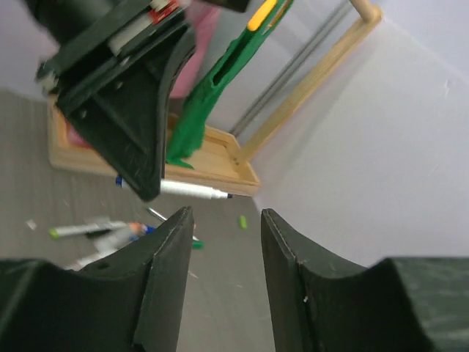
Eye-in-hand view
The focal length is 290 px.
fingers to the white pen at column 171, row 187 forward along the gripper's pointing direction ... 2.0 in
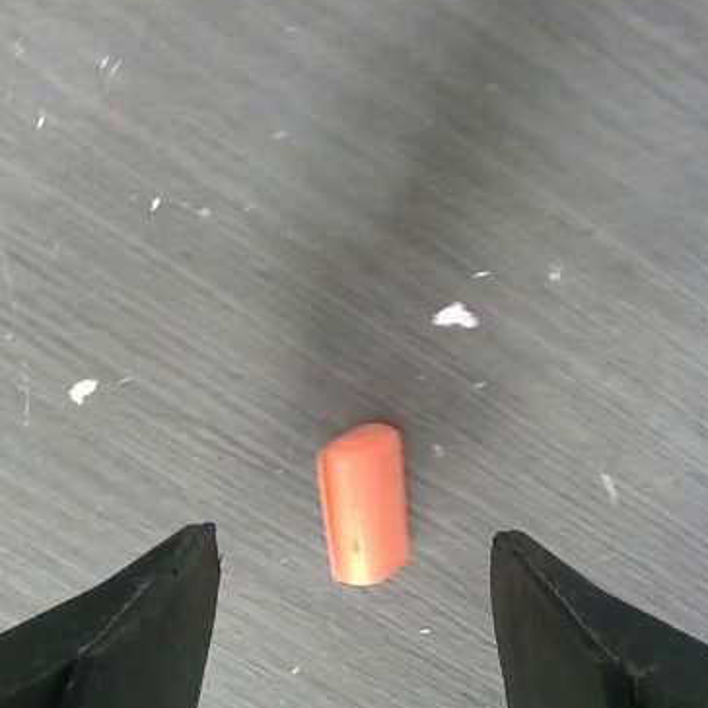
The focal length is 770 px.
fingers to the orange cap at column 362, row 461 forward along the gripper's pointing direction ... 1.7 in
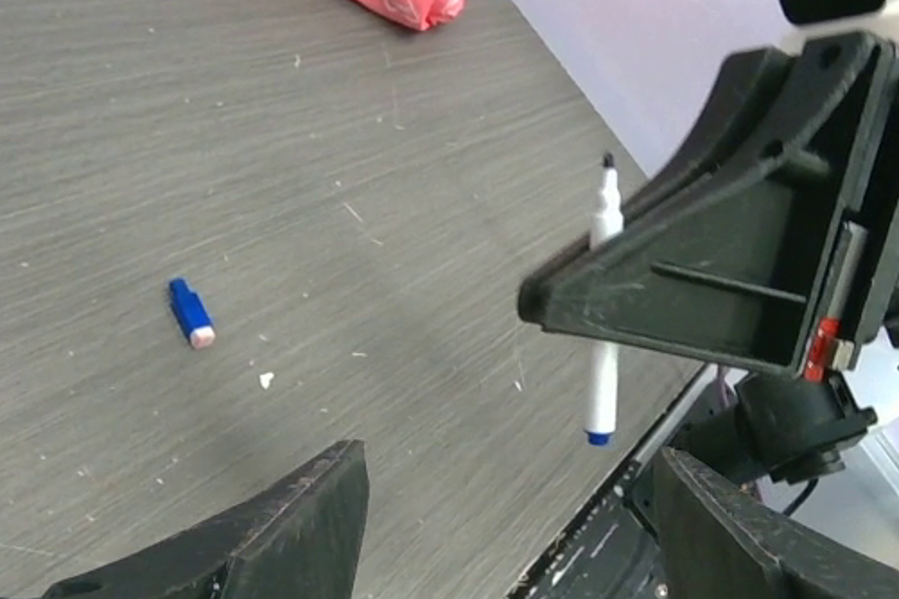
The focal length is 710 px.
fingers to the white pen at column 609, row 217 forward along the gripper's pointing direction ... 3.2 in
